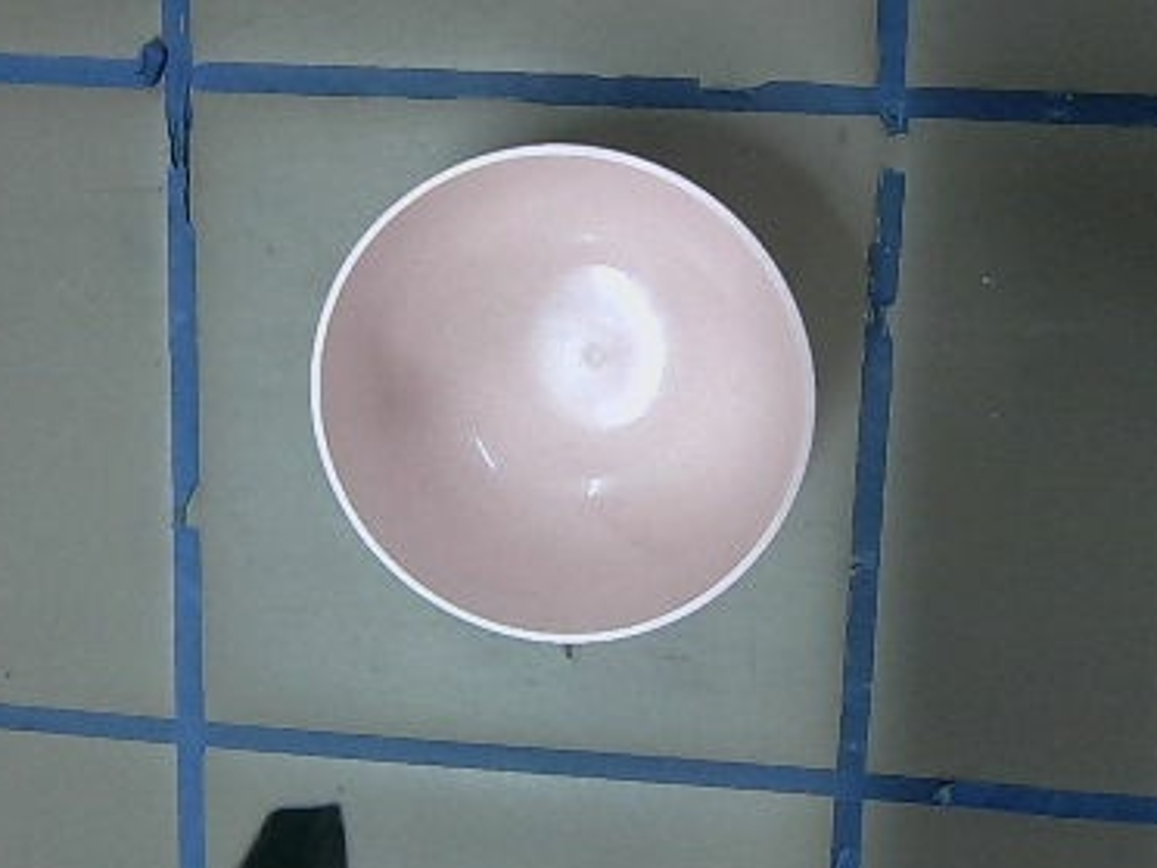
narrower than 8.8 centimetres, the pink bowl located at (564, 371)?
nope

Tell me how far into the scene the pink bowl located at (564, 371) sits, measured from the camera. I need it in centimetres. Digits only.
48.1

